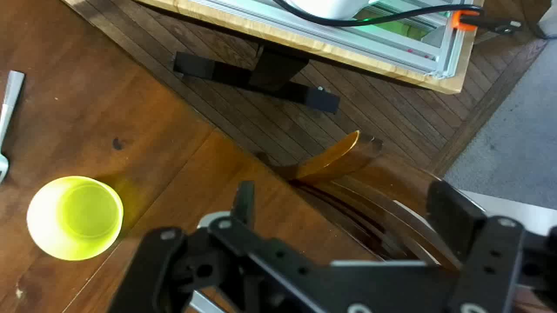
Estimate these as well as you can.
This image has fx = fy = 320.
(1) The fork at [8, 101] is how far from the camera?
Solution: 463 mm from the camera.
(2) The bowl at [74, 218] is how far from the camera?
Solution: 492 mm from the camera.
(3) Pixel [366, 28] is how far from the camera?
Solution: 568 mm from the camera.
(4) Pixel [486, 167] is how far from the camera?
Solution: 1498 mm from the camera.
